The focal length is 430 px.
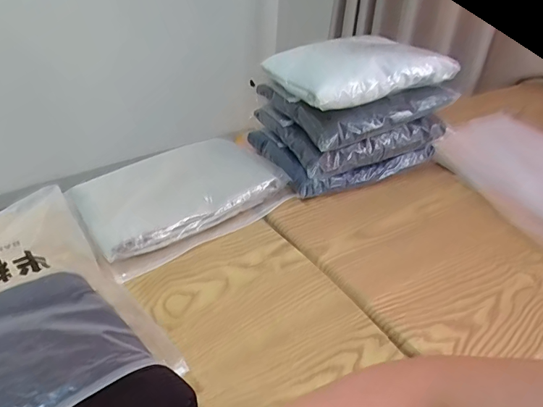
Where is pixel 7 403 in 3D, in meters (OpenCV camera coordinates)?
(-0.211, 0.160, 0.340)

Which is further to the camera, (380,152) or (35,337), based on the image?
(380,152)

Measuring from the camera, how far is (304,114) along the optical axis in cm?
69.8

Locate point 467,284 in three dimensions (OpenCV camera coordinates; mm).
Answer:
(274, 114, 596)

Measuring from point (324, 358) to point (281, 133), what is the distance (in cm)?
41.9

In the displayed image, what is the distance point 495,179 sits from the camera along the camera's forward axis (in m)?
0.870

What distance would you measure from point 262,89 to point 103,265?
1.444ft

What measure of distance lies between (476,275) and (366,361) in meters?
0.243

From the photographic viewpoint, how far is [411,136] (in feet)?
2.526

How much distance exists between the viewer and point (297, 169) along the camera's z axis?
2.422 ft

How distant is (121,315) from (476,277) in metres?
0.480

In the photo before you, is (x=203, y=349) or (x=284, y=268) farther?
(x=284, y=268)

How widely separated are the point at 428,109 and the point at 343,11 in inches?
45.00

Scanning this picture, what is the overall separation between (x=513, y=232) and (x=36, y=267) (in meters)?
0.689

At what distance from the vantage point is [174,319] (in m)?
0.519

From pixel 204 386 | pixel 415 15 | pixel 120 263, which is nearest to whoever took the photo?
pixel 204 386

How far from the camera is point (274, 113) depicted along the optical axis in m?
0.786

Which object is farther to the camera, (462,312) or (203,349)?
(462,312)

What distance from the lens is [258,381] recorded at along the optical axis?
1.495 feet

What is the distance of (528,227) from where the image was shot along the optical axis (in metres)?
0.719

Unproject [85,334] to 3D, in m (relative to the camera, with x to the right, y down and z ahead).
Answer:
(-0.174, 0.123, 0.398)

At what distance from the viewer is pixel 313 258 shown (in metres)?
0.620

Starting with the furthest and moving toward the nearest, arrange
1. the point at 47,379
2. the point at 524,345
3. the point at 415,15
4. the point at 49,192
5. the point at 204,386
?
the point at 415,15 → the point at 49,192 → the point at 524,345 → the point at 204,386 → the point at 47,379
